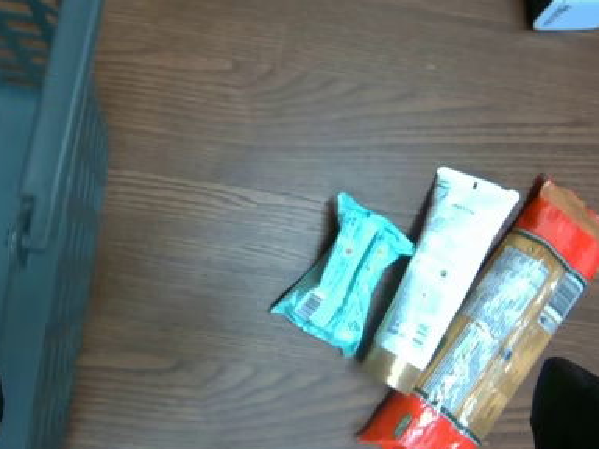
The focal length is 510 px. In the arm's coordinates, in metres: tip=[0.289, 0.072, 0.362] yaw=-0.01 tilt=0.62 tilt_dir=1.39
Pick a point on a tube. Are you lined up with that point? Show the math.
Tube: at (473, 203)
Spot straight below the gripper: (210, 304)
Offset right in the picture ~ 0.239 m
Offset up in the picture ~ 0.092 m
Picture right, in the arm's axes = (cos(yaw), sin(yaw)) = (cos(-0.01), sin(-0.01)) = (1.000, -0.010)
Picture up, in the arm's axes = (-sin(yaw), cos(yaw)) = (0.010, 1.000)
Move = offset right * picture right + offset up * picture up = 0.239 * (1.000, -0.010) + 0.092 * (0.010, 1.000) = (0.240, 0.090) m
Target = tip + move = (0.289, 0.072) + (0.240, 0.090) = (0.529, 0.162) m
Length of the move = sqrt(0.240**2 + 0.090**2) = 0.256 m
Lined up (within 0.02 m)? 0.256 >= 0.02, so no
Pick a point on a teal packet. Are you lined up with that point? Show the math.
Teal packet: at (325, 304)
Spot straight below the gripper: (210, 304)
Offset right in the picture ~ 0.098 m
Offset up in the picture ~ 0.001 m
Picture right, in the arm's axes = (cos(yaw), sin(yaw)) = (cos(-0.01), sin(-0.01)) = (1.000, -0.010)
Picture up, in the arm's axes = (-sin(yaw), cos(yaw)) = (0.010, 1.000)
Move = offset right * picture right + offset up * picture up = 0.098 * (1.000, -0.010) + 0.001 * (0.010, 1.000) = (0.098, 0.000) m
Target = tip + move = (0.289, 0.072) + (0.098, 0.000) = (0.387, 0.072) m
Length of the move = sqrt(0.098**2 + 0.000**2) = 0.098 m
Lined up (within 0.02 m)? 0.098 >= 0.02, so no
